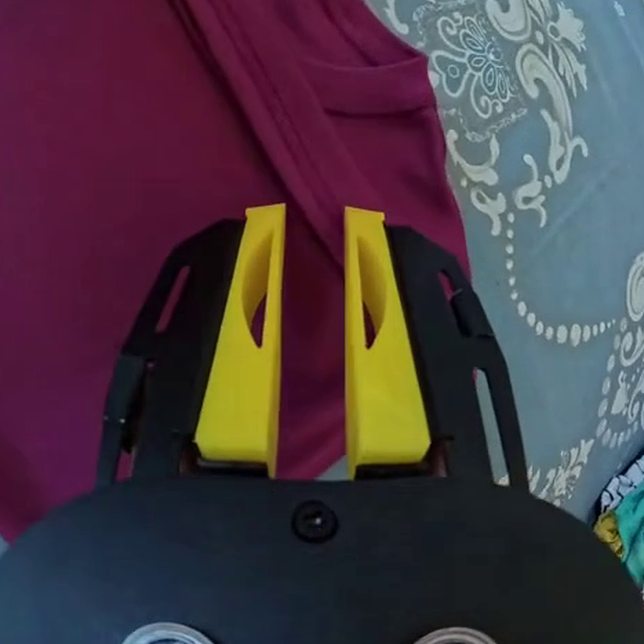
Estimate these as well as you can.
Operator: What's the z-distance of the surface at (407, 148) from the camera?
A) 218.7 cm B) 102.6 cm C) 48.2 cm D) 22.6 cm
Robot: D) 22.6 cm
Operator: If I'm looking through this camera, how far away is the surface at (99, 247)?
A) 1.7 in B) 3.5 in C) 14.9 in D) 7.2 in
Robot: D) 7.2 in
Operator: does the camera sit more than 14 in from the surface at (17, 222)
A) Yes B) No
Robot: B) No
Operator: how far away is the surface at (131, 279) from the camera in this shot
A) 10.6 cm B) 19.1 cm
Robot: B) 19.1 cm
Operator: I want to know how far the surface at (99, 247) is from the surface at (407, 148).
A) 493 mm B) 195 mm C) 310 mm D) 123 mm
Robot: B) 195 mm
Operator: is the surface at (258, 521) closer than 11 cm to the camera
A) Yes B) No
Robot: A) Yes
